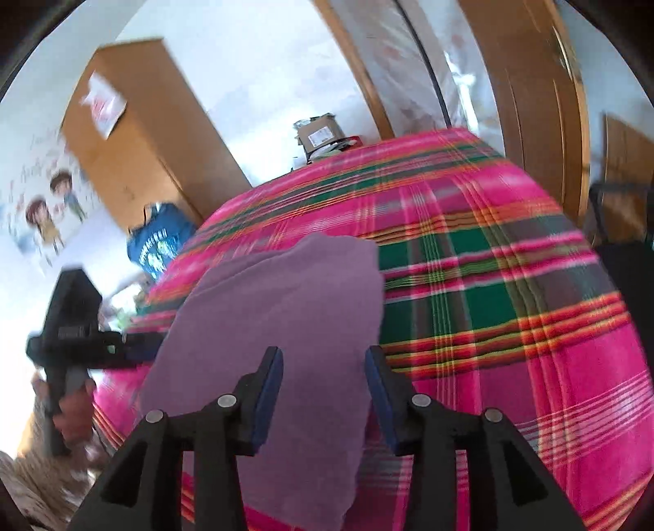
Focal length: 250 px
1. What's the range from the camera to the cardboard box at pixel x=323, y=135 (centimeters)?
119.2 centimeters
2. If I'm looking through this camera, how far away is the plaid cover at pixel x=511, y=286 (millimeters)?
151 millimeters
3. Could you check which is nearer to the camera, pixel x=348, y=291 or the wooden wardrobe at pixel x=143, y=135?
Pixel x=348, y=291
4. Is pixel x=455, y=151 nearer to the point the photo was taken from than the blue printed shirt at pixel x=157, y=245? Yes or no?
Yes
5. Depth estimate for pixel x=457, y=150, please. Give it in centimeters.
35.2 centimeters
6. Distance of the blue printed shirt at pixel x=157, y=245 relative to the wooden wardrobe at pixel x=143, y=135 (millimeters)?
668 millimeters
